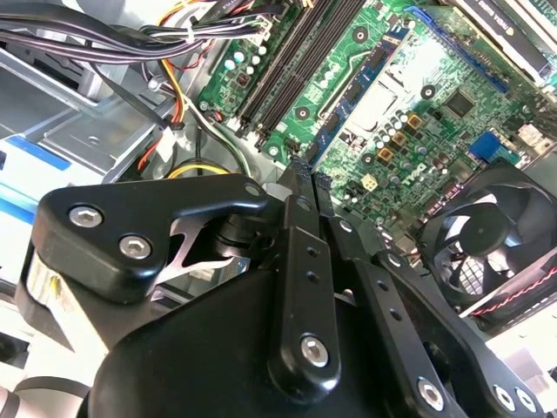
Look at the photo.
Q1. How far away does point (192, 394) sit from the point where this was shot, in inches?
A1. 2.1 inches

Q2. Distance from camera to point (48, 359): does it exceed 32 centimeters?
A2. yes

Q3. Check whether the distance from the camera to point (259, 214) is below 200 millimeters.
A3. yes

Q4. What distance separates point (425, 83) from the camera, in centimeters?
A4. 28.1 centimeters

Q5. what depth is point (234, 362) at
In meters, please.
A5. 0.061 meters

